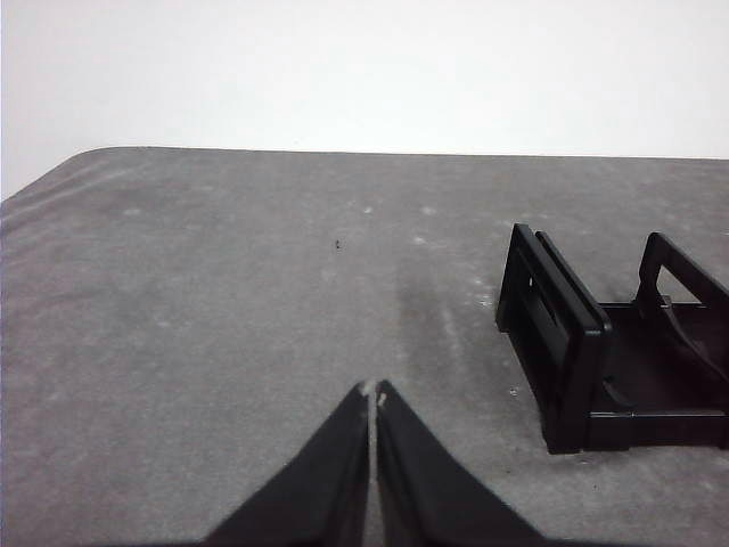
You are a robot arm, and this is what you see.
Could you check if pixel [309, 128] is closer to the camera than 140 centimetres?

yep

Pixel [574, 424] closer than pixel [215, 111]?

yep

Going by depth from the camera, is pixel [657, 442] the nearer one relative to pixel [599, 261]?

yep

